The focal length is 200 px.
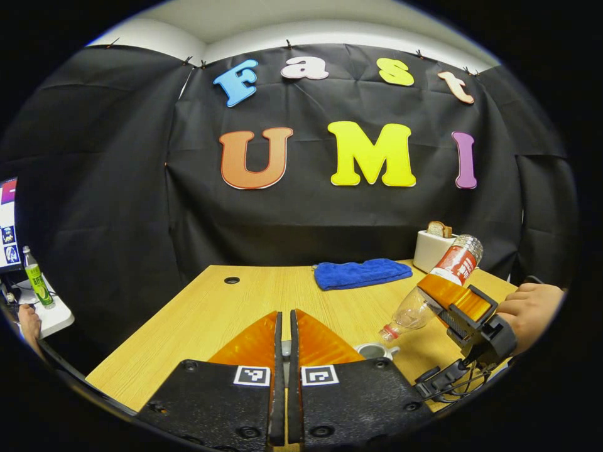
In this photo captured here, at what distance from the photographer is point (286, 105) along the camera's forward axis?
71.8 centimetres

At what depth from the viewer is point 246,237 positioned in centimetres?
74.7

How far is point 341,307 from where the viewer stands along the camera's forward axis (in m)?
0.46

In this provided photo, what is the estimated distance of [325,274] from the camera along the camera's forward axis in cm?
60.9

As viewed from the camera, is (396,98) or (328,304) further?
(396,98)

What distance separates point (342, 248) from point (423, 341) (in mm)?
486

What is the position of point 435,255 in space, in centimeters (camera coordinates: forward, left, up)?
(56.3, -45.4, -11.0)

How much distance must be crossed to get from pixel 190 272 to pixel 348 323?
71.5 cm

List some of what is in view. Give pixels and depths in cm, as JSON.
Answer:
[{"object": "desk", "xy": [240, 302], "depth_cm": 47.6}]

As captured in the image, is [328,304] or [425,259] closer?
[328,304]

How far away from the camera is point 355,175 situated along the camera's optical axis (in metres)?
0.70

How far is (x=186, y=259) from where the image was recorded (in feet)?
2.51

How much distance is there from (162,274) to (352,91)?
121.0cm

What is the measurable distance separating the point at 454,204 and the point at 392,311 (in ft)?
1.97

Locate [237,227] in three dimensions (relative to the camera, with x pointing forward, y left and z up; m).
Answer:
(0.740, 0.243, -0.006)

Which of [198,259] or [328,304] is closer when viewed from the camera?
[328,304]

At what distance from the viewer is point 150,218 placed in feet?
2.10

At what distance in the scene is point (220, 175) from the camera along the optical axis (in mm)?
731
